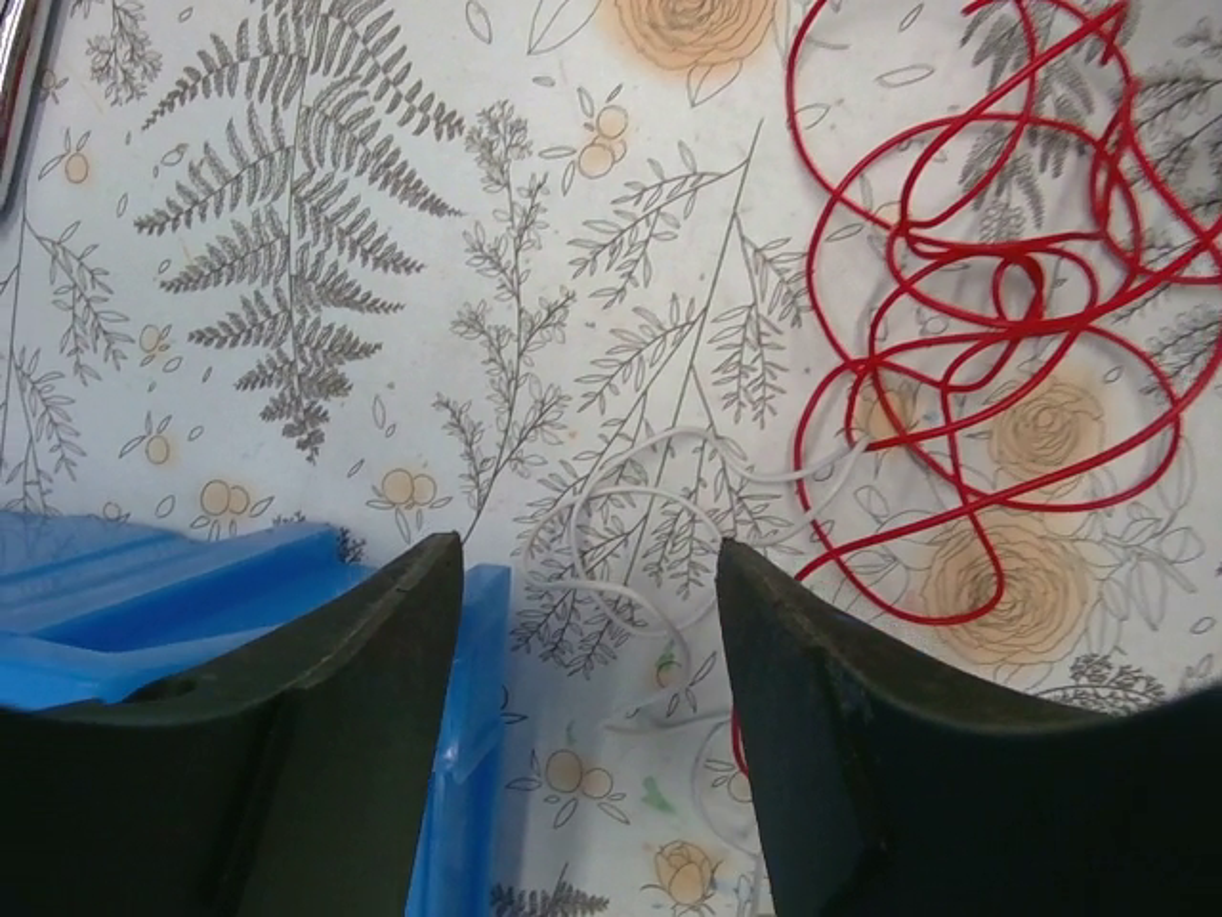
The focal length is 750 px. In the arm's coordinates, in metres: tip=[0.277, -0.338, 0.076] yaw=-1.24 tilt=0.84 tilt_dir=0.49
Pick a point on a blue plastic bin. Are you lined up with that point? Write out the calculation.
Blue plastic bin: pixel (111, 606)
Where the gripper would land, going straight down: (627, 520)
Error right in the picture ≈ -0.083 m
Error up in the picture ≈ -0.007 m
Picture right, in the arm's axes = (cos(yaw), sin(yaw)) = (cos(-1.24), sin(-1.24)) = (0.325, -0.946)
Picture up, in the arm's axes = (-sin(yaw), cos(yaw)) = (0.946, 0.325)
Move = error right · picture right + error up · picture up = -0.083 · (0.325, -0.946) + (-0.007) · (0.946, 0.325) = (-0.034, 0.076) m
New position = tip + move = (0.277, -0.338) + (-0.034, 0.076) = (0.243, -0.262) m
Length of the move = √((-0.034)² + 0.076²) = 0.083 m
Lined up (within 0.02 m)? 0.083 ≥ 0.02, so no
